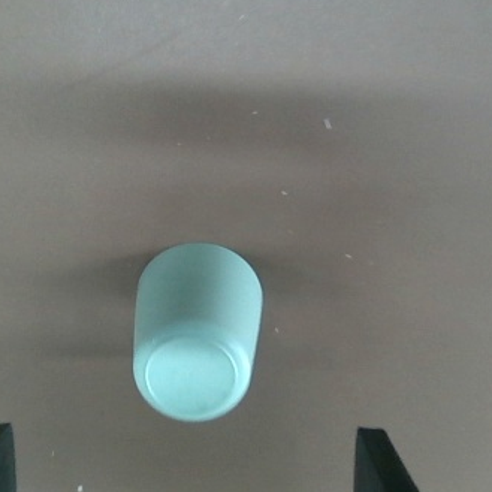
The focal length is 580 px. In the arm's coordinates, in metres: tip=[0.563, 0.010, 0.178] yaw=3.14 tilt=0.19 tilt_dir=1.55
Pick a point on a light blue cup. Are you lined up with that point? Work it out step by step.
Light blue cup: pixel (201, 292)
Spot straight below the gripper: (208, 238)
Gap right in the image: about -0.002 m
Gap up in the image: about -0.012 m
Image right, in the arm's axes = (cos(yaw), sin(yaw)) = (cos(3.14), sin(3.14)) = (-1.000, 0.002)
Image up, in the arm's axes = (-sin(yaw), cos(yaw)) = (-0.002, -1.000)
Move = gap right * image right + gap up * image up = -0.002 * (-1.000, 0.002) + (-0.012) * (-0.002, -1.000) = (0.002, 0.012) m
Target = tip + move = (0.563, 0.010) + (0.002, 0.012) = (0.565, 0.022) m
Length of the move = sqrt(0.002^2 + 0.012^2) = 0.012 m
Lined up (within 0.02 m)? 0.012 < 0.02, so yes
